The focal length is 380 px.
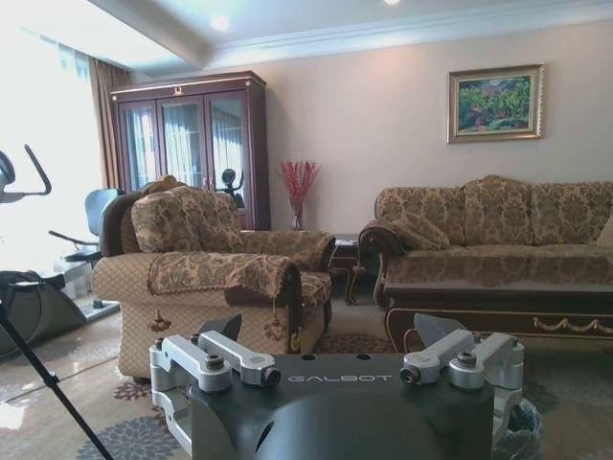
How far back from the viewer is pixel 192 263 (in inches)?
63.48

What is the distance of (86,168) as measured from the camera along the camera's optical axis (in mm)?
3674

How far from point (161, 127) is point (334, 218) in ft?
6.415

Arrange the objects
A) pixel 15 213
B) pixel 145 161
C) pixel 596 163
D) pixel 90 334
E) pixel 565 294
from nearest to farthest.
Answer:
1. pixel 565 294
2. pixel 90 334
3. pixel 15 213
4. pixel 596 163
5. pixel 145 161

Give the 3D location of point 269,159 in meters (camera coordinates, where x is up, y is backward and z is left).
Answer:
(0.791, -3.948, 0.401)

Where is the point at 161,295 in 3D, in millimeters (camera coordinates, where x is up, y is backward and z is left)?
(-258, -1608, 626)

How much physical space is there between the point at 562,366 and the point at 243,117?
3076mm

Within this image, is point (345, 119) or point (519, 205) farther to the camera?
point (345, 119)

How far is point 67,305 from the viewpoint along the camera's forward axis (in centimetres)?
263.3

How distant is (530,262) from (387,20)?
2.609 metres

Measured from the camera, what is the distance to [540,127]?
332.3 cm

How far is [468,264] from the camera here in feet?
6.999

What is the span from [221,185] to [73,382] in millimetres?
2191

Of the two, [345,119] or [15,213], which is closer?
[15,213]

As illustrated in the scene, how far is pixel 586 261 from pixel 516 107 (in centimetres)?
181.9

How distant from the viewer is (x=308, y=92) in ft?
12.396

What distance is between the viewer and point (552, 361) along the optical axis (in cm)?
198.8

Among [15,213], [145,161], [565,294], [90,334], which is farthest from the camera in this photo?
[145,161]

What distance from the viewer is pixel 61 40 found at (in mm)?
3293

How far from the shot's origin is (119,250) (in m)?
1.781

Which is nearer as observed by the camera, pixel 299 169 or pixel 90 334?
pixel 90 334

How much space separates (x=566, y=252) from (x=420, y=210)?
3.730 feet

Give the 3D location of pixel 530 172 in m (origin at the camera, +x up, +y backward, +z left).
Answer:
(0.574, -3.397, -2.013)
